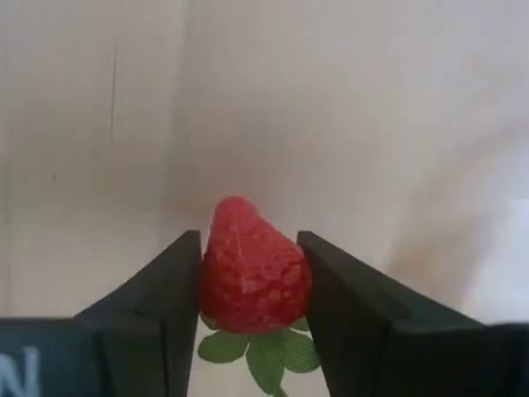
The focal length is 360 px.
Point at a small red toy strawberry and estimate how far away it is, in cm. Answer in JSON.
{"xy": [255, 287], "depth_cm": 8.4}
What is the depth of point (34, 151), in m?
0.105
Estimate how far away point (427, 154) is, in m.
0.129
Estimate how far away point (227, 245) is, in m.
0.094
